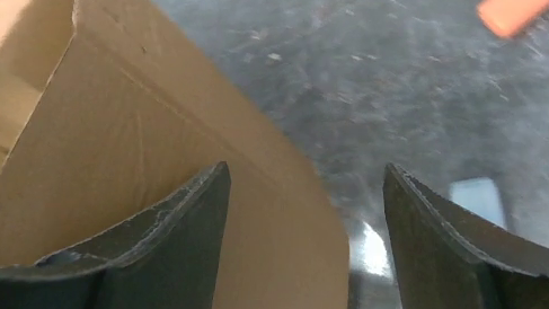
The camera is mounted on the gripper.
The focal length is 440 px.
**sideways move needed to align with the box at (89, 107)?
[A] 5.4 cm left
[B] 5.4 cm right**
A

